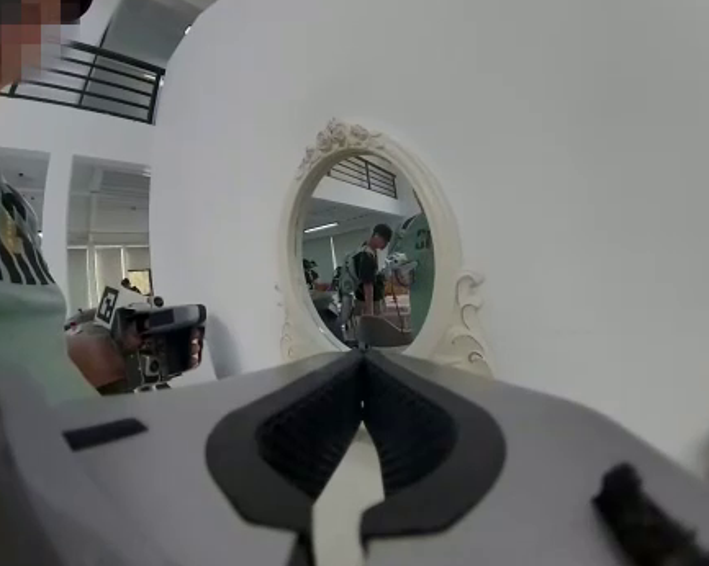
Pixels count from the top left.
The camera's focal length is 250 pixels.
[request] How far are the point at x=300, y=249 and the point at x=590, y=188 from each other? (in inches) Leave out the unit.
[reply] 30.2
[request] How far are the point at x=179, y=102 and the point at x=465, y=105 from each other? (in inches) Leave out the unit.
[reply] 87.1
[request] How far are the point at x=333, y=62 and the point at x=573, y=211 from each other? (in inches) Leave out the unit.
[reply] 30.4
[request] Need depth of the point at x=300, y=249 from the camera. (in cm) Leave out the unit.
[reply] 77.9
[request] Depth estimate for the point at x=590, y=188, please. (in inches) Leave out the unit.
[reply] 13.0
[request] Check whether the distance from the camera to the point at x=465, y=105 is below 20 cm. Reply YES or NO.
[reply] NO.
